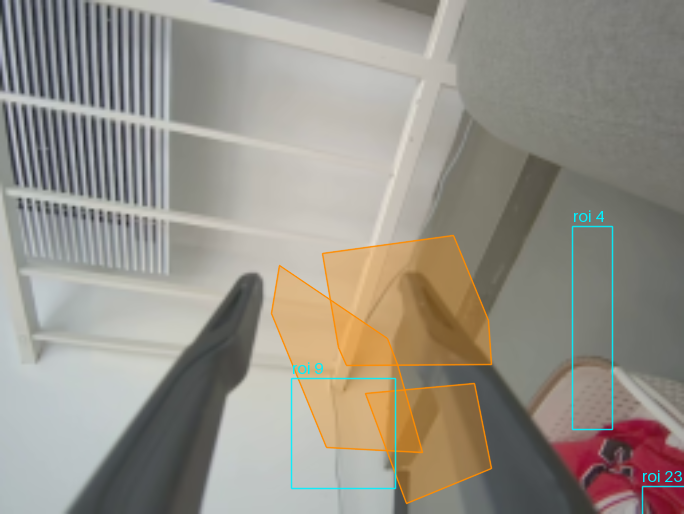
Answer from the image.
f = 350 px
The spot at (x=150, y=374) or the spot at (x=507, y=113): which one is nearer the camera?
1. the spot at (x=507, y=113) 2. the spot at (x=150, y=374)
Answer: 1
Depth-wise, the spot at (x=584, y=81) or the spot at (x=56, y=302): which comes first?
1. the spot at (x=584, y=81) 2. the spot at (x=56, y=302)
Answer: 1
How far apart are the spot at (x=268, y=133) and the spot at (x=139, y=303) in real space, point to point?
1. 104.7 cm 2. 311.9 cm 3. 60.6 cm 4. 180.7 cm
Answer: 3
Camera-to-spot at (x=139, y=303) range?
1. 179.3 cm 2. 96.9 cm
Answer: 2
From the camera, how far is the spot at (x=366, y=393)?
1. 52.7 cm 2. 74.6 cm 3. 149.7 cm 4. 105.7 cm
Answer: 4
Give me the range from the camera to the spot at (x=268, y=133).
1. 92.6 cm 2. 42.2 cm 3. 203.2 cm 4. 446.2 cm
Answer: 1
